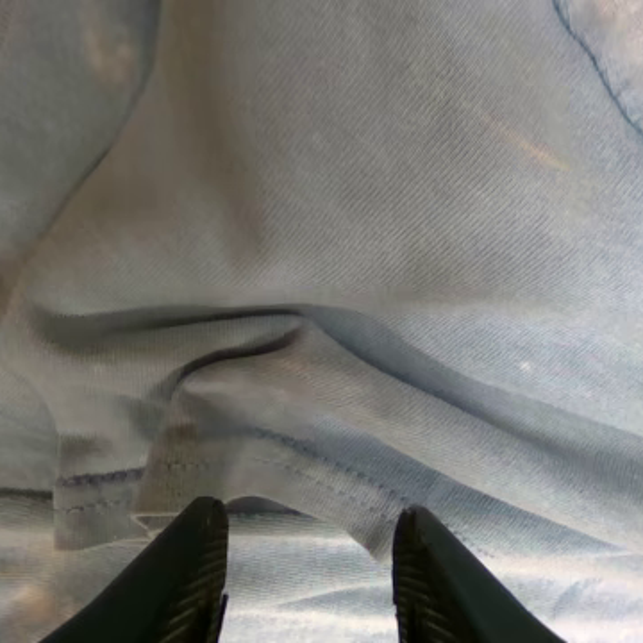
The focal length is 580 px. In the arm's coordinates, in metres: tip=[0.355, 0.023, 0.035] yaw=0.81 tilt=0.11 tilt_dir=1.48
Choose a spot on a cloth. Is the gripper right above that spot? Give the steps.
Cloth: at (325, 261)
Spot straight below the gripper: (298, 430)
Gap right in the image ≈ 0.005 m
Gap up in the image ≈ 0.038 m
Image right, in the arm's axes = (cos(yaw), sin(yaw)) = (cos(0.81), sin(0.81)) = (0.689, 0.724)
Image up, in the arm's axes = (-sin(yaw), cos(yaw)) = (-0.724, 0.689)
Move = gap right × image right + gap up × image up = 0.005 × (0.689, 0.724) + 0.038 × (-0.724, 0.689) = (-0.024, 0.030) m
New position = tip + move = (0.355, 0.023) + (-0.024, 0.030) = (0.331, 0.053) m
Distance to move = √((-0.024)² + 0.030²) = 0.038 m
Lined up (within 0.02 m)? 0.038 ≥ 0.02, so no
